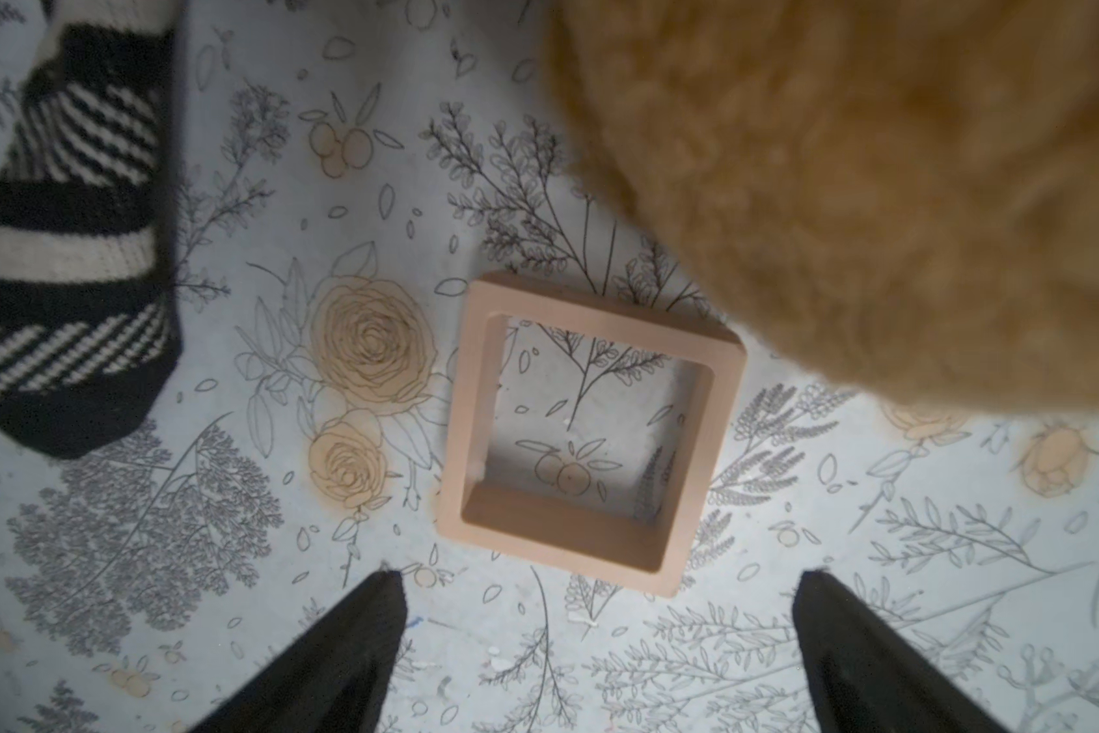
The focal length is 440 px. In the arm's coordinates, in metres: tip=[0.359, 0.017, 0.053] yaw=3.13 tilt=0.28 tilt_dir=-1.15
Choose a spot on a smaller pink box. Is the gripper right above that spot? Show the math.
Smaller pink box: at (562, 538)
Spot straight below the gripper: (617, 490)
Offset right in the picture ≈ -0.015 m
Offset up in the picture ≈ -0.006 m
Picture right, in the arm's axes = (cos(yaw), sin(yaw)) = (cos(3.13), sin(3.13)) = (-1.000, 0.012)
Picture up, in the arm's axes = (-sin(yaw), cos(yaw)) = (-0.012, -1.000)
Move = offset right × picture right + offset up × picture up = -0.015 × (-1.000, 0.012) + (-0.006) × (-0.012, -1.000) = (0.015, 0.006) m
New position = tip + move = (0.359, 0.017) + (0.015, 0.006) = (0.374, 0.023) m
Length of the move = √(0.015² + 0.006²) = 0.016 m
Lined up (within 0.02 m)? 0.016 < 0.02, so yes
